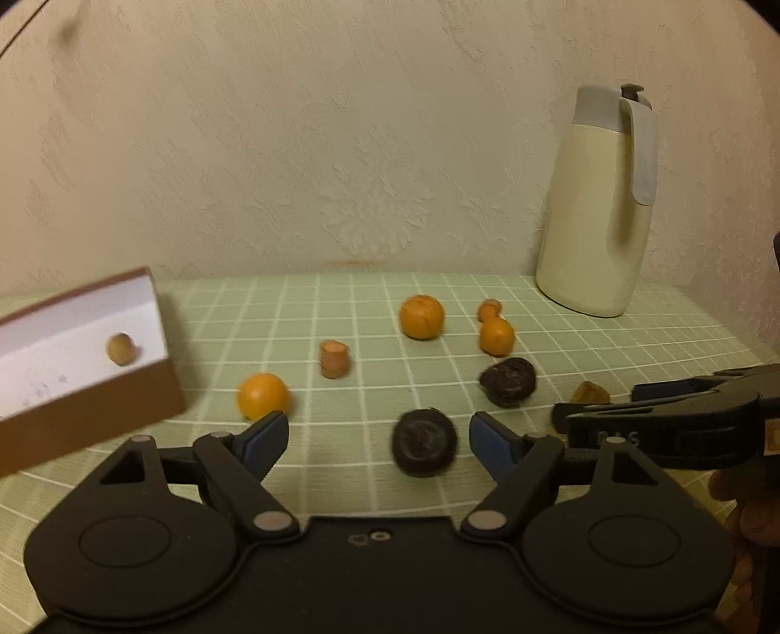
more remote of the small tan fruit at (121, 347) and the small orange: small tan fruit
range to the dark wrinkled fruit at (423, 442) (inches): 8
